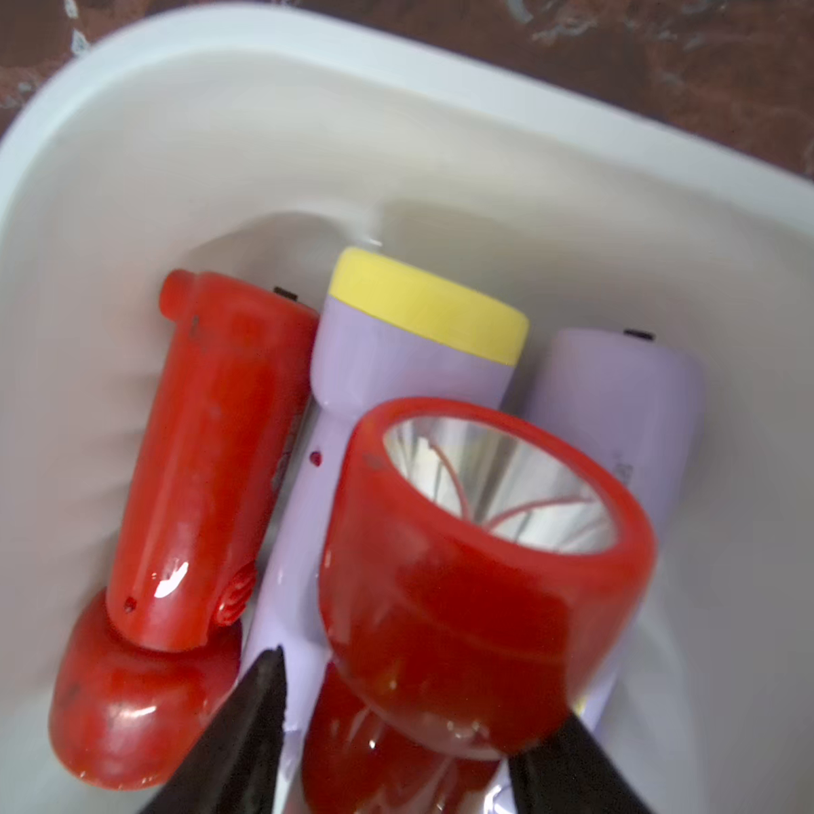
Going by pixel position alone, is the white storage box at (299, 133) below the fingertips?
no
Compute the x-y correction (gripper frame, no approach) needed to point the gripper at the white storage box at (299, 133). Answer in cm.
1.7 left; 9.3 up
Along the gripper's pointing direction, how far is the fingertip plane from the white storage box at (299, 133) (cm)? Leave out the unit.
3.3
